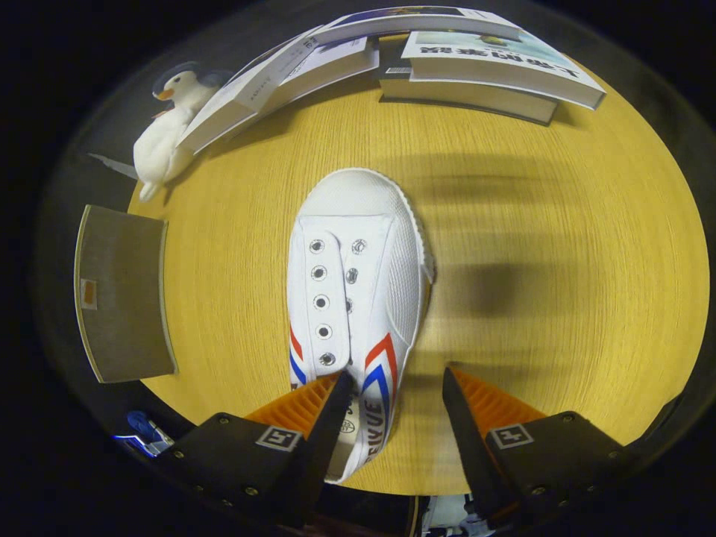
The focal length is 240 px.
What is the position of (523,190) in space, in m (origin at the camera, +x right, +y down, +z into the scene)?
(0.127, -0.074, 0.153)

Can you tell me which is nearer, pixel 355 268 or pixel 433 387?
pixel 355 268

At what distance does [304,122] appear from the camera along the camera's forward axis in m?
0.23

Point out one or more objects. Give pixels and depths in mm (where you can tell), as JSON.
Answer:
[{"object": "round wooden table", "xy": [547, 297], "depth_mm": 142}, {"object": "white canvas shoe", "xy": [357, 291], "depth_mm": 140}, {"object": "plush duck", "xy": [165, 133]}]

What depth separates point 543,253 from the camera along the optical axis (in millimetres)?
145

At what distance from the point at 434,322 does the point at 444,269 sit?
0.150 feet

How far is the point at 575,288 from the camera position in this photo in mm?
133

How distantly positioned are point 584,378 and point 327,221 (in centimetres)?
25.3

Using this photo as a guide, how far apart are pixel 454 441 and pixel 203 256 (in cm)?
35.5

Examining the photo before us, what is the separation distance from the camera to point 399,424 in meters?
0.17

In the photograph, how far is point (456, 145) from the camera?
17.3 cm

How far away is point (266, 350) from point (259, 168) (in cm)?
22.3

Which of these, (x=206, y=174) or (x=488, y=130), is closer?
(x=488, y=130)

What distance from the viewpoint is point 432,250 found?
17.4 cm

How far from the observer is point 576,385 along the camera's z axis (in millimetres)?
121

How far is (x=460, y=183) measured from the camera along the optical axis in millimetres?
170

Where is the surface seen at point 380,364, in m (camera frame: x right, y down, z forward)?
(0.011, 0.064, 0.131)

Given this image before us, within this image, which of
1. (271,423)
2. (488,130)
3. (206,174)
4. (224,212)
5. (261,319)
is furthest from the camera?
(206,174)
